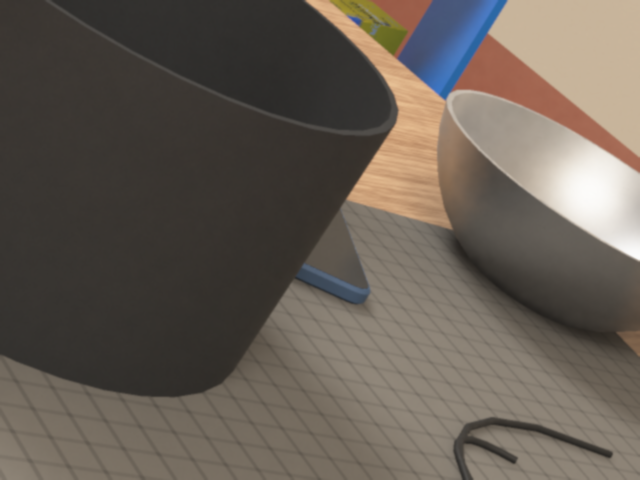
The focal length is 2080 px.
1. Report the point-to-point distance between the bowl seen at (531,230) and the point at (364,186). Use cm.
I get 11.8 centimetres.
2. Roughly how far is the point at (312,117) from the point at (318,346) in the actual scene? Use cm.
9.7 centimetres or so.
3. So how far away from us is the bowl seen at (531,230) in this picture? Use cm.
It's 98.2 centimetres away.
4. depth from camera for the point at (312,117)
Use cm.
81.7 centimetres or so.
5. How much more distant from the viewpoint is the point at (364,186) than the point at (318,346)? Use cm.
by 22.1 centimetres
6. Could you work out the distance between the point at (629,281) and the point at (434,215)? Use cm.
I get 14.1 centimetres.
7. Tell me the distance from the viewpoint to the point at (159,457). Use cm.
The camera is 69.2 centimetres from the point at (159,457).
